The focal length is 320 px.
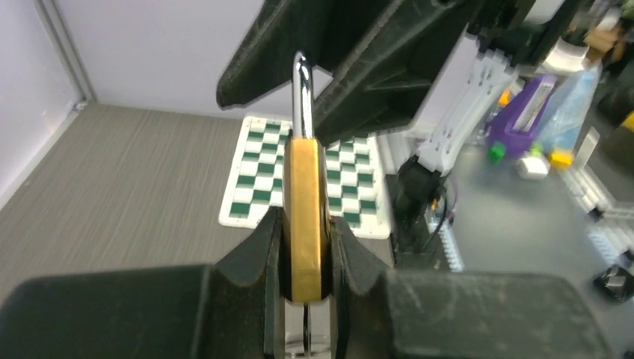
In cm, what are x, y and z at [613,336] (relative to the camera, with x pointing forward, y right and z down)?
(56.5, 52.2, 27.5)

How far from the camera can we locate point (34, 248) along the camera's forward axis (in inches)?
20.75

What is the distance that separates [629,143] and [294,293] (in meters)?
3.074

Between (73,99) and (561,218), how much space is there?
1.195m

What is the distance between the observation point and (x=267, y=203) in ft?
2.158

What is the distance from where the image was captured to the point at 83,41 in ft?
2.370

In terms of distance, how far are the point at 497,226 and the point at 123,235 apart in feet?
2.447

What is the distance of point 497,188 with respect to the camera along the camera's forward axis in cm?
78.2

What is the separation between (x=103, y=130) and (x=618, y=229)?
47.73 inches

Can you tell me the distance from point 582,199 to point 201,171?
0.921 m

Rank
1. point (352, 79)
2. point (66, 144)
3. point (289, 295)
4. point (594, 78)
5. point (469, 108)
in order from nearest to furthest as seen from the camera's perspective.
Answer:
point (289, 295) → point (352, 79) → point (469, 108) → point (66, 144) → point (594, 78)

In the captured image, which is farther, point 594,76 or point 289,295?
point 594,76

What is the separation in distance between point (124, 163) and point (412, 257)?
61.7 cm

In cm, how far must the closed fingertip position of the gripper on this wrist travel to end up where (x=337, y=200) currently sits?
54.1

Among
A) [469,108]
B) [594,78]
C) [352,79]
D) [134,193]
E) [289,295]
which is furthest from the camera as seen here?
[594,78]

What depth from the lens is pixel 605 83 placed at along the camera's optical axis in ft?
10.537

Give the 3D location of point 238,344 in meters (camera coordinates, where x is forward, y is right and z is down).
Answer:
(0.049, -0.012, 0.025)

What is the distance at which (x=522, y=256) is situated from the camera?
65.7 cm

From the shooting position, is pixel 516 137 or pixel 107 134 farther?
pixel 516 137

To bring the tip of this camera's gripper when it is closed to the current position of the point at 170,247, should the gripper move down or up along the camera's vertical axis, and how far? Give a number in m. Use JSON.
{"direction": "down", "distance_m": 0.099}

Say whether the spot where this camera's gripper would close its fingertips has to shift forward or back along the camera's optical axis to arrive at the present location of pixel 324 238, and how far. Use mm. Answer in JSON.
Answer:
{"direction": "back", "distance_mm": 43}

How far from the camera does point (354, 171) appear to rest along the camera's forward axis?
0.753 meters

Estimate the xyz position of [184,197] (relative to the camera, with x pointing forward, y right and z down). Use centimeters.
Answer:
(63.9, -26.3, 3.3)

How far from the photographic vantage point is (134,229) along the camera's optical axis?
1.890 ft

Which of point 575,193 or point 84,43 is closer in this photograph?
point 84,43

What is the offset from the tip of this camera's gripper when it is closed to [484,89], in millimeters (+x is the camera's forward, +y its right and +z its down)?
(338, 257, -156)

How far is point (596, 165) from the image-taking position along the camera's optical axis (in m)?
2.321
